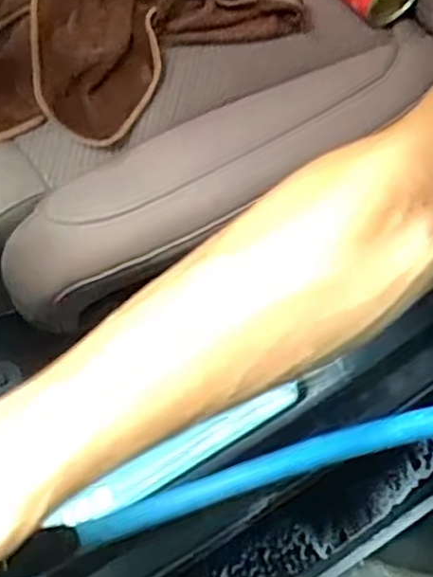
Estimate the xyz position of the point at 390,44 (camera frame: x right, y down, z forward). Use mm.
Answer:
(166, -234, 712)

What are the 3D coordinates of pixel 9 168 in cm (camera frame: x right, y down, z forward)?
(-16.0, -9.4, 55.6)

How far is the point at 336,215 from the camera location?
1.002ft

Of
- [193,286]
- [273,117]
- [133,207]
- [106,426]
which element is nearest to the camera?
[106,426]

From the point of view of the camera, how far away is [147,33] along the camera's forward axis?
0.600 meters

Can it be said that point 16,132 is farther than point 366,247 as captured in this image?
Yes

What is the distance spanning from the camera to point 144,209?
54.2 cm

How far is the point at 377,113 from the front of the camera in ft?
2.117

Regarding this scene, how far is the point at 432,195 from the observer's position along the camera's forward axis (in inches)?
12.21

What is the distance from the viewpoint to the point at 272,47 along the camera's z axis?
2.208 feet

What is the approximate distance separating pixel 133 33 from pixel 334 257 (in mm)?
376

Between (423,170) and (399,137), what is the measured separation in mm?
20

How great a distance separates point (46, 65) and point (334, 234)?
348mm

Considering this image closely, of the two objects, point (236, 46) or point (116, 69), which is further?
point (236, 46)

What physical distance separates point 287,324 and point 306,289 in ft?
0.051

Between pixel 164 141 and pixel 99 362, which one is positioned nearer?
pixel 99 362

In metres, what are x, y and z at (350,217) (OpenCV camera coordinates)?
(0.054, -0.029, 0.305)

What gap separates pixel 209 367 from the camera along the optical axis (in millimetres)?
279

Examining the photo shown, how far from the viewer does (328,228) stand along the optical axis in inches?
11.93

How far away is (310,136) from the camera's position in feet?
1.970

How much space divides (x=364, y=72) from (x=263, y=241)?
0.436 meters

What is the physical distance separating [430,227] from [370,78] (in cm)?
38.6

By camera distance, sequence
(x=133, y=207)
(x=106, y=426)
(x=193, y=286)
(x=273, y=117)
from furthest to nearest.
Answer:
(x=273, y=117)
(x=133, y=207)
(x=193, y=286)
(x=106, y=426)
